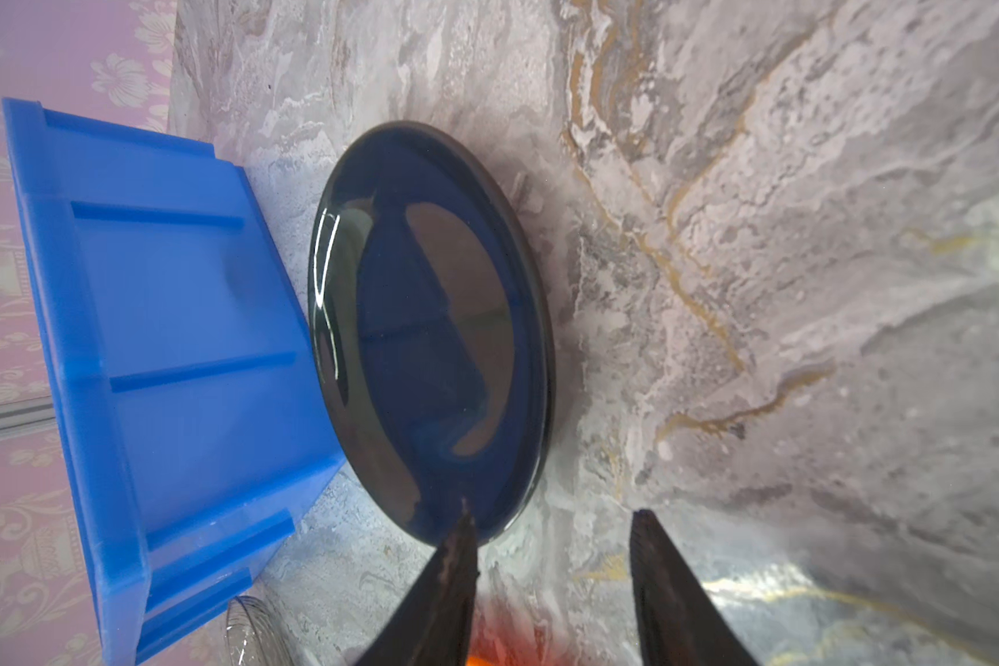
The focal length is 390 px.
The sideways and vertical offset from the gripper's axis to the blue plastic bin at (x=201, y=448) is 15.1 centimeters to the left and 3.5 centimeters down.
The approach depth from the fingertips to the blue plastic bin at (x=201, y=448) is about 6.1 centimeters.
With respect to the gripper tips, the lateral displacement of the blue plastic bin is 15.1 centimeters to the left.
